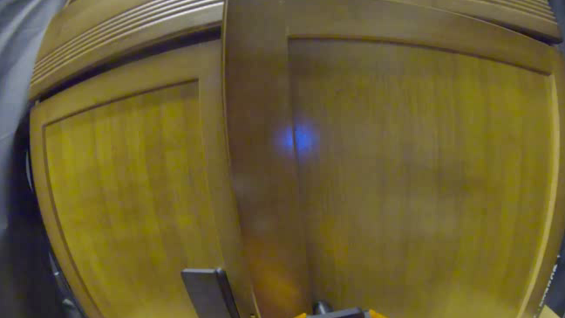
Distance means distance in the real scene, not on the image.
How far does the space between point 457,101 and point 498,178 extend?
59 mm

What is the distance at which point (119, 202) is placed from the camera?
0.503ft

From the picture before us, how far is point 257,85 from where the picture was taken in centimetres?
12.2

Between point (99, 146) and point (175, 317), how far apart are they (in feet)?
0.466

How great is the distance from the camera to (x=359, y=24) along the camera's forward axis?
118 millimetres

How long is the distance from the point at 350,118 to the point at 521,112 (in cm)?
10.9

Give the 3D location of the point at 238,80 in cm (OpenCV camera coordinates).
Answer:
(-2.1, -4.0, 12.2)

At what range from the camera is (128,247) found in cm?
15.9

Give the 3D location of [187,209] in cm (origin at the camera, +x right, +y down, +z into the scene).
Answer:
(-5.3, 3.0, 14.8)

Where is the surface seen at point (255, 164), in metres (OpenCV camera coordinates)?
(-0.012, 0.003, 0.126)

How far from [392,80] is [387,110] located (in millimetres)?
17

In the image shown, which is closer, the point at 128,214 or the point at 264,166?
the point at 264,166

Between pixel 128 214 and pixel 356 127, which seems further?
pixel 128 214

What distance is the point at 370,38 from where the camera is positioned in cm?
11.9

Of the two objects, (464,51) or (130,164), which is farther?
(130,164)

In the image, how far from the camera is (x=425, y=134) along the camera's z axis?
0.126 meters

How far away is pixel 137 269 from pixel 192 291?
0.155 ft

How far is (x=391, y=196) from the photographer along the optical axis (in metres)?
0.132

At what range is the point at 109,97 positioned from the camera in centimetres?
14.1

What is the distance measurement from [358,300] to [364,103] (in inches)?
4.92

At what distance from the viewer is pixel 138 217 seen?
154 millimetres
